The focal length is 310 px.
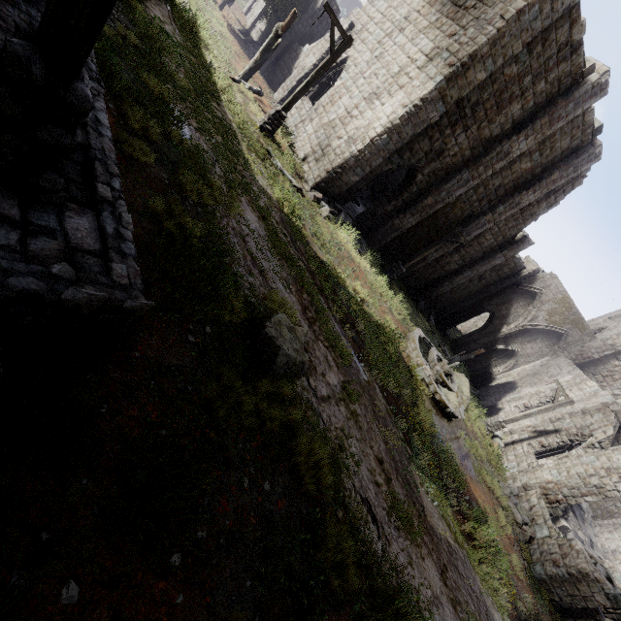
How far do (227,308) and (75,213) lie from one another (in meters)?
2.48

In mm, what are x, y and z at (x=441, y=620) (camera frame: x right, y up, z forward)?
(2387, -5671, 5680)

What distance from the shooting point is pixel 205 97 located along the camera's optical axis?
10383 millimetres

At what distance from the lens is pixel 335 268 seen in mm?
11078

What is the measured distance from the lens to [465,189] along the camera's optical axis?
16.6 m

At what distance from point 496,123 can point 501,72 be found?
2223 millimetres

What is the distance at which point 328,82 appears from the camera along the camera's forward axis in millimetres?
18656

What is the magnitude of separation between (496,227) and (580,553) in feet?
56.2

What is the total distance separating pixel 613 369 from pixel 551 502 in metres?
17.2

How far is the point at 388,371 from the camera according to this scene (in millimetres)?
10125

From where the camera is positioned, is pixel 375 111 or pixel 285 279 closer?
pixel 285 279

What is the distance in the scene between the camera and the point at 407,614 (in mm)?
5160

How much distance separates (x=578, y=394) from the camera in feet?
65.3

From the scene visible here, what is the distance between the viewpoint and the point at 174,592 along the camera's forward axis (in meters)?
2.97

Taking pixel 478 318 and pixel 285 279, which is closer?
pixel 285 279

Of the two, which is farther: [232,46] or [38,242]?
[232,46]

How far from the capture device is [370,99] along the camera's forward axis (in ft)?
48.2

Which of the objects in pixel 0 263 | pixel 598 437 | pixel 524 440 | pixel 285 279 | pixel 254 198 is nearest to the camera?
pixel 0 263

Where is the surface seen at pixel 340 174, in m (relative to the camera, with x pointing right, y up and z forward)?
(1.37, 6.30, 14.34)

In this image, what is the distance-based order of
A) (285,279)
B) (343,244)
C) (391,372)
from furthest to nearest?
(343,244) > (391,372) > (285,279)

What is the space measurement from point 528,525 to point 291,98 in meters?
20.1

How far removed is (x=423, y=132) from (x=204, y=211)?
1180cm

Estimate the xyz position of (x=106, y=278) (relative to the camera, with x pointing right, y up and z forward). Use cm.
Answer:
(-212, 33, 322)
